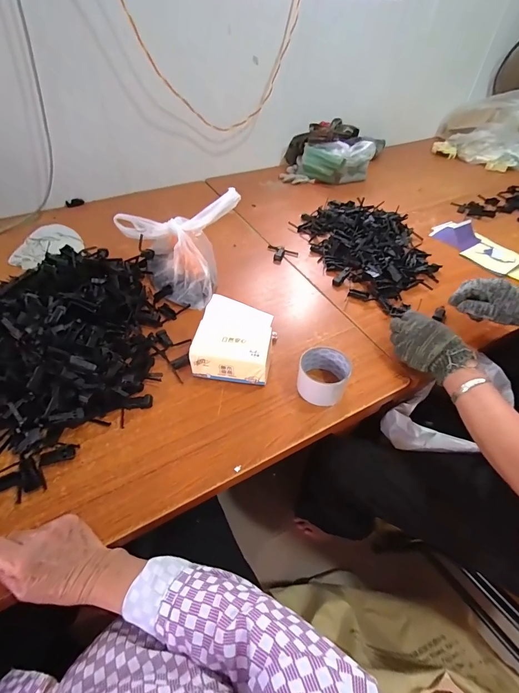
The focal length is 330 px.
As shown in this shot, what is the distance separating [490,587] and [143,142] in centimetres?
141.2

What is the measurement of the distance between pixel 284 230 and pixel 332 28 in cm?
67.8

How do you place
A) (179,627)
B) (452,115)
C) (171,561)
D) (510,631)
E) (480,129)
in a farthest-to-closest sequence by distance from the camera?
1. (452,115)
2. (480,129)
3. (510,631)
4. (171,561)
5. (179,627)

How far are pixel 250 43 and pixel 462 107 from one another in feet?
3.25

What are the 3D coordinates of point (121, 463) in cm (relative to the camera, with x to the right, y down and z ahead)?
(-20.3, 17.3, 48.1)

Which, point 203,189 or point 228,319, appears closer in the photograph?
point 228,319

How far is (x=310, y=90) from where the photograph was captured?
1095 mm

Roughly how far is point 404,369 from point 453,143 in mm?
1205

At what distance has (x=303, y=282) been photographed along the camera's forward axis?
2.549 ft

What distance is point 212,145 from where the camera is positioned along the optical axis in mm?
1068

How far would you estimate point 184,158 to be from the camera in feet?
3.51

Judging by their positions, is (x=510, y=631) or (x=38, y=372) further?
(x=510, y=631)

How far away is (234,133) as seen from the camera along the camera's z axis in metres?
1.07

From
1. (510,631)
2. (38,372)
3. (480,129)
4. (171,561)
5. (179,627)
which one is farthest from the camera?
(480,129)

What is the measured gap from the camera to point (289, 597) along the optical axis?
69.2cm

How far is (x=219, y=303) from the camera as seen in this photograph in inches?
22.02

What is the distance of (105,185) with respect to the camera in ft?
3.34

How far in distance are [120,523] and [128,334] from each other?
1.097 feet

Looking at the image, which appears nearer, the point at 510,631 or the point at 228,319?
the point at 228,319

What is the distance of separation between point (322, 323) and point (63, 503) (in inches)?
21.01

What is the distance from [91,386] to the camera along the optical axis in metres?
0.53

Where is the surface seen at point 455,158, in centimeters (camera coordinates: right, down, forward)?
(78.8, -75.7, 131.1)

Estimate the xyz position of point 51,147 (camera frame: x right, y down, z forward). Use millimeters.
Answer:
(-539, -516, 846)
